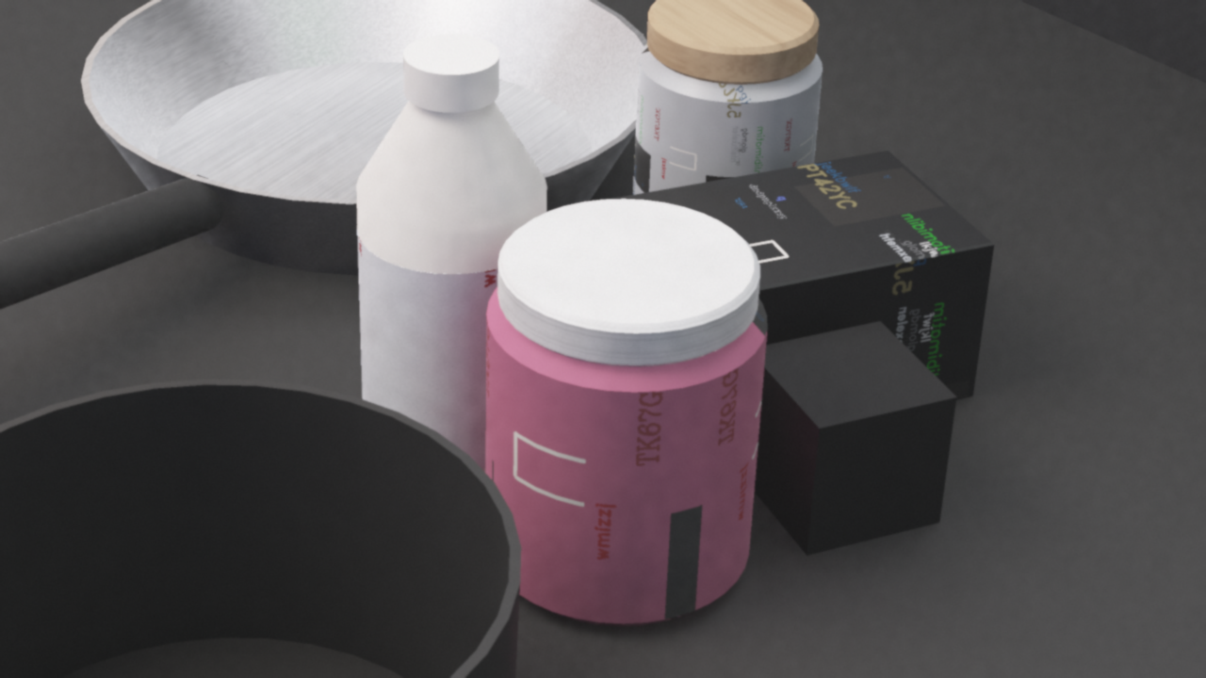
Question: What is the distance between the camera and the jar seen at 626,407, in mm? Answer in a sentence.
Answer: The jar seen at 626,407 sits about 665 millimeters away.

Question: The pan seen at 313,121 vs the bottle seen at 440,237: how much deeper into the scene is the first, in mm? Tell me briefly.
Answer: 288 millimeters more distance.

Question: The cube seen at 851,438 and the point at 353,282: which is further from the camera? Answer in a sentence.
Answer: The point at 353,282 is farther.

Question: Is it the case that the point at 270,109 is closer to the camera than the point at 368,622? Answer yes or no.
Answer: no

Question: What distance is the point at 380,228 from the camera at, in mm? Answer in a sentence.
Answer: Its depth is about 720 millimeters.

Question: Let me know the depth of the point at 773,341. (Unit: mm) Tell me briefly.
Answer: 782 millimeters or so.

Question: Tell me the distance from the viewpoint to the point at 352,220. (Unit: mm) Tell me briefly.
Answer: Looks like 862 millimeters.

